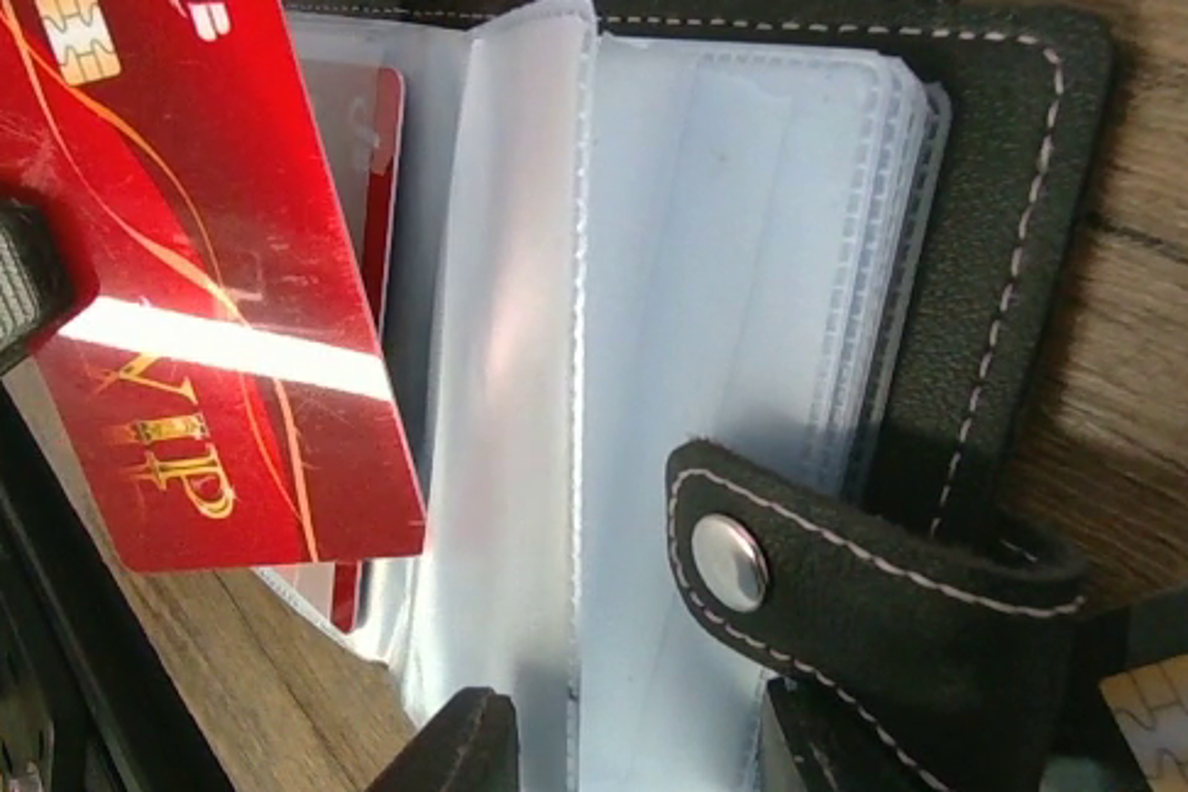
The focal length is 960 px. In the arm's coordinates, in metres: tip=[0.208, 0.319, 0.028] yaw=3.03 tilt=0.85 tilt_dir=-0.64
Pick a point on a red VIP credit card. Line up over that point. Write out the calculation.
Red VIP credit card: at (103, 72)
Going straight down, the gripper lands at: (713, 715)
Offset right in the picture ≈ -0.065 m
Offset up in the picture ≈ 0.074 m
Picture right, in the arm's axes = (cos(yaw), sin(yaw)) = (cos(3.03), sin(3.03)) = (-0.994, 0.111)
Picture up, in the arm's axes = (-sin(yaw), cos(yaw)) = (-0.111, -0.994)
Move = offset right · picture right + offset up · picture up = -0.065 · (-0.994, 0.111) + 0.074 · (-0.111, -0.994) = (0.056, -0.081) m
Target = tip + move = (0.208, 0.319) + (0.056, -0.081) = (0.264, 0.238) m
Length of the move = √(0.056² + (-0.081)²) = 0.098 m
Lined up before the move (within 0.02 m)? 0.098 ≥ 0.02, so no
